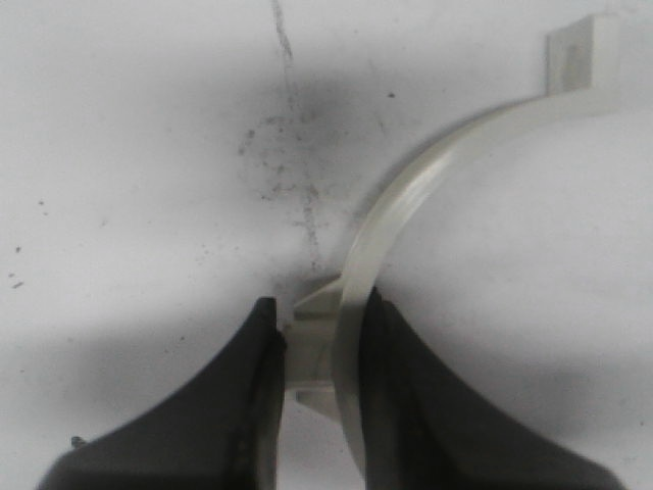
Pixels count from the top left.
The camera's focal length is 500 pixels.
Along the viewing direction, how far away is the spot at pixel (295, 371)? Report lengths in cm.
12.6 cm
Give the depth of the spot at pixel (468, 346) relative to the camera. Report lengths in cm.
13.3 cm
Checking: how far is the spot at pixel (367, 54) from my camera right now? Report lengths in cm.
12.4 cm
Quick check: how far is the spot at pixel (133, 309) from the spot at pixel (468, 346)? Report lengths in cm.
8.9 cm
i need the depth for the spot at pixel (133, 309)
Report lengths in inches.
5.1 in
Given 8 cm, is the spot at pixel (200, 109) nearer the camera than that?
no
